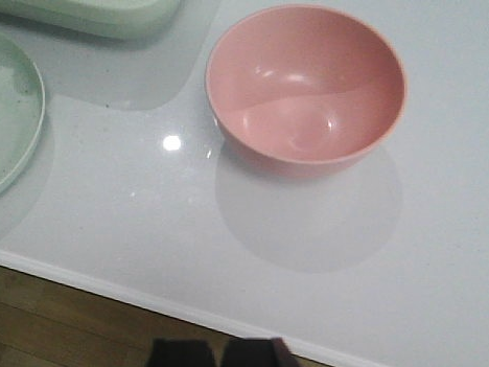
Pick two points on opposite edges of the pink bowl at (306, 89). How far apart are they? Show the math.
True size ≈ 13.1 cm
Edges: (214, 112), (400, 62)
Apparent size = sqrt((400 - 214)^2 + (112 - 62)^2) = 193 px
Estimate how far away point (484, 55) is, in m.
0.429
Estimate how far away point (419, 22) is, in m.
0.445
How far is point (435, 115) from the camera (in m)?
0.405
